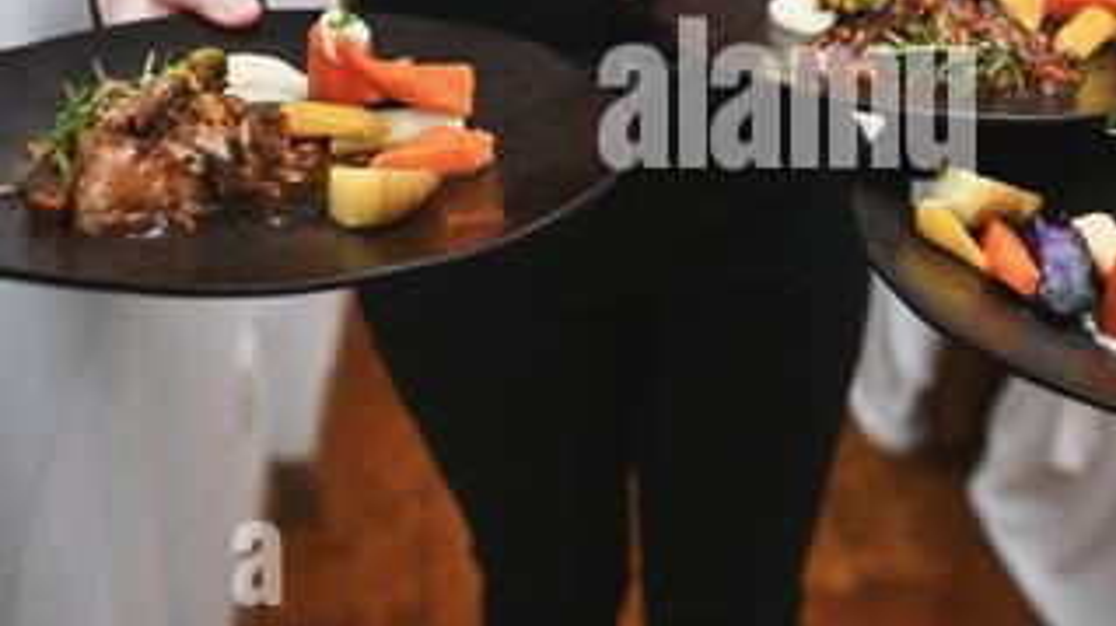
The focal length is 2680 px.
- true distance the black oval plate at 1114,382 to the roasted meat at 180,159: 40.6 cm.
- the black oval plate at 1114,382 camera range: 111.1 cm.
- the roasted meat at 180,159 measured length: 12.3 cm.
